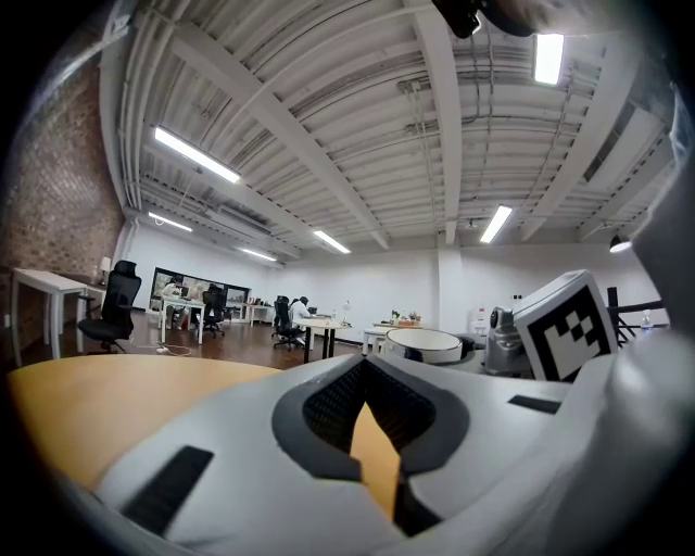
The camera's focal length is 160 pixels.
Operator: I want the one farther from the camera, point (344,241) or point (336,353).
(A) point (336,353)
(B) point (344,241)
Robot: B
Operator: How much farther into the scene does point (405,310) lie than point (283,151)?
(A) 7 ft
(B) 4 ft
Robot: A
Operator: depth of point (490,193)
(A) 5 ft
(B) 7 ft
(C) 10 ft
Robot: B
